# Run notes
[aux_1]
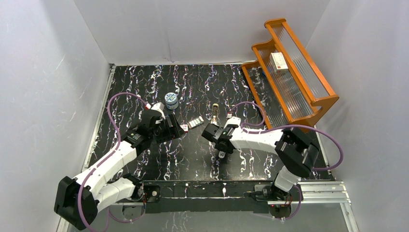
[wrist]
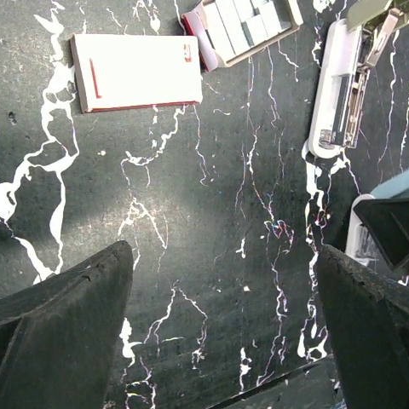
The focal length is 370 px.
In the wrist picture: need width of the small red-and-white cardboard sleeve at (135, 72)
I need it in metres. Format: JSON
{"answer_m": 0.038}
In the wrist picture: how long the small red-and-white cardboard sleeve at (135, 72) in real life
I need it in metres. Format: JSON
{"answer_m": 0.069}
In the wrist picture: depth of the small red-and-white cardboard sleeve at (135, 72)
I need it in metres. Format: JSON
{"answer_m": 0.199}
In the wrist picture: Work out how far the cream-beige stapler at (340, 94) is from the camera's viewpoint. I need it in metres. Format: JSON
{"answer_m": 0.276}
